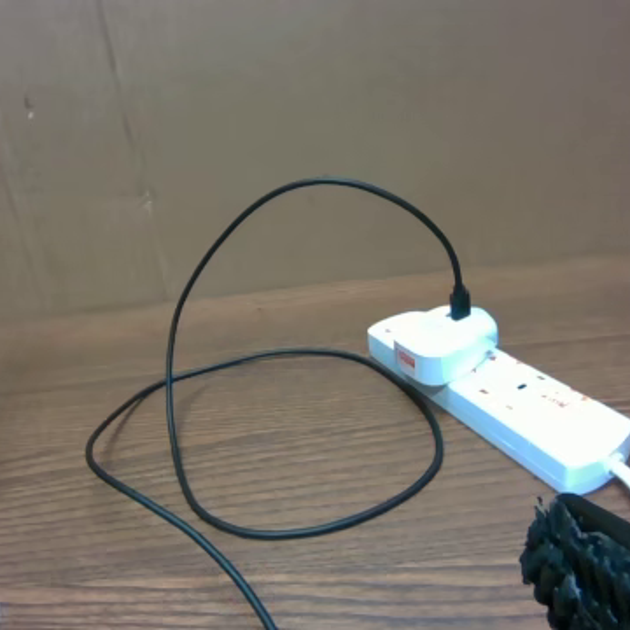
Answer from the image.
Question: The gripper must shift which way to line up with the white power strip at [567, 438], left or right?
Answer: I'm going with right.

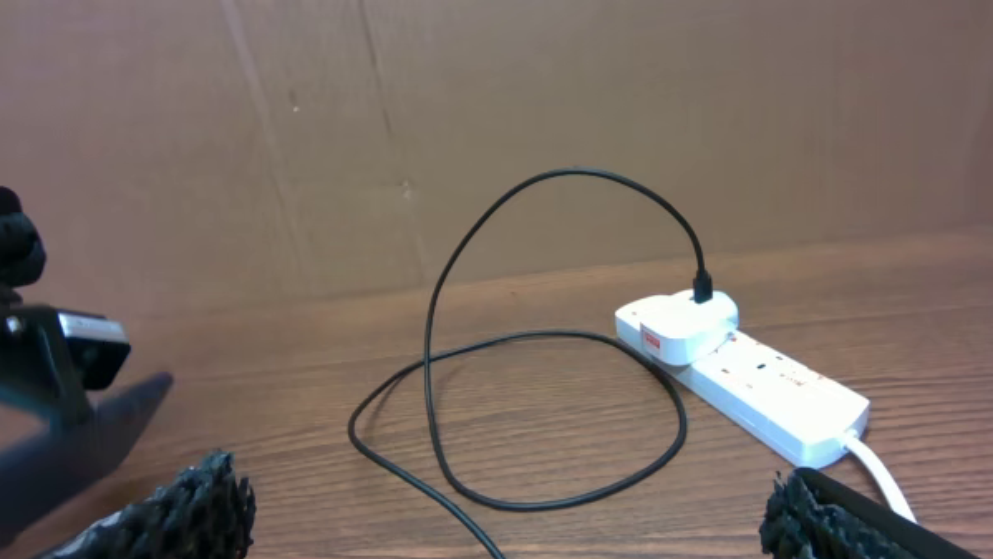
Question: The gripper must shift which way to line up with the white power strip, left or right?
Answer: I'm going with right.

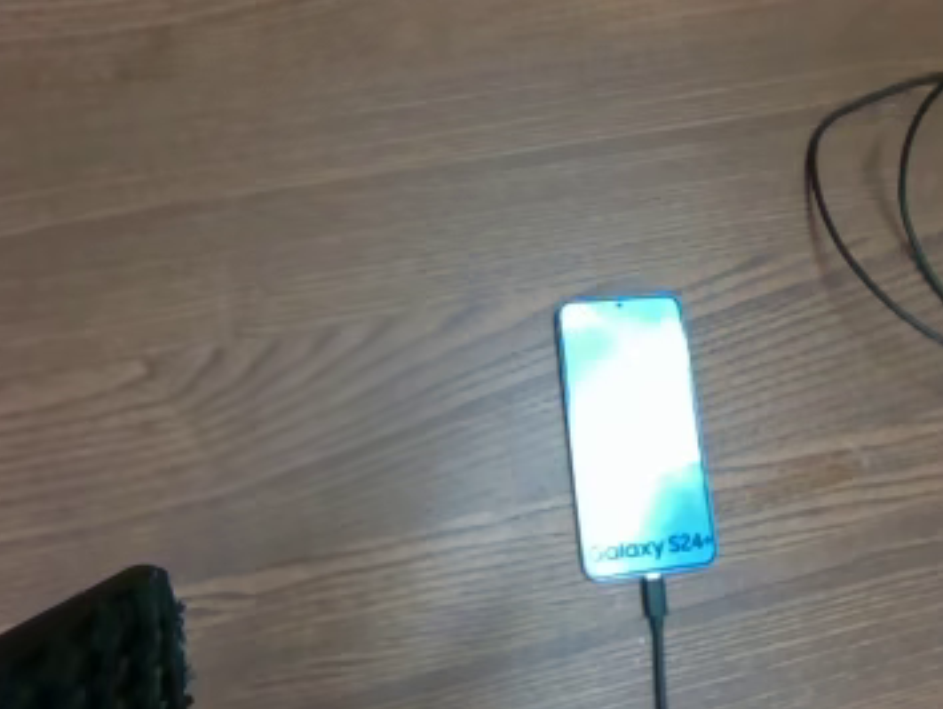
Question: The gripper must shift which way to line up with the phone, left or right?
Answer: I'm going with right.

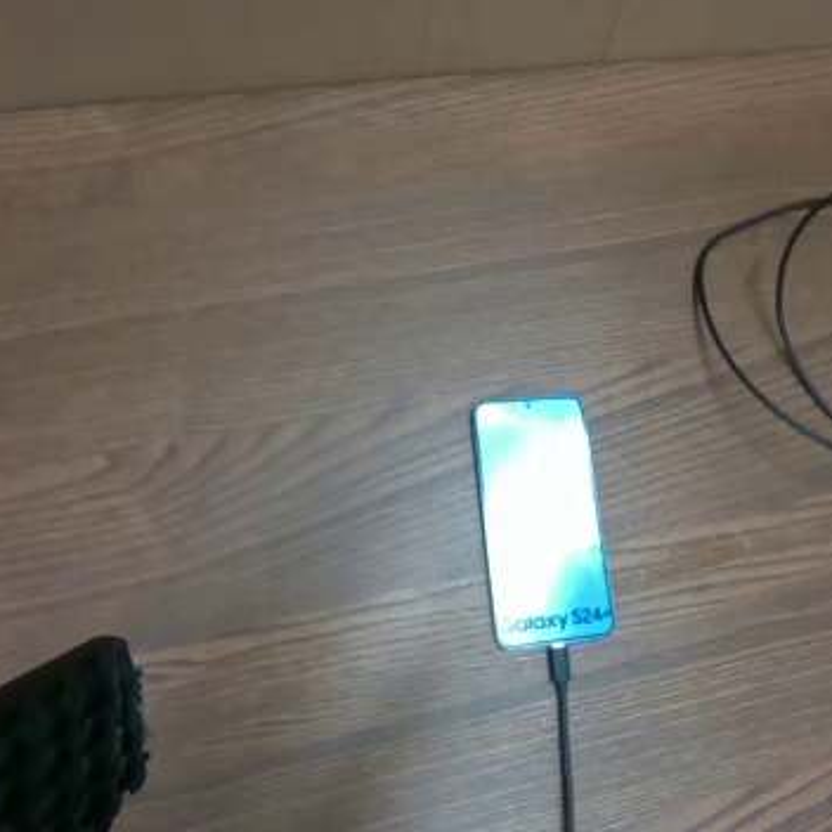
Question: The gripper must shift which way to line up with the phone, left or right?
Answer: I'm going with right.

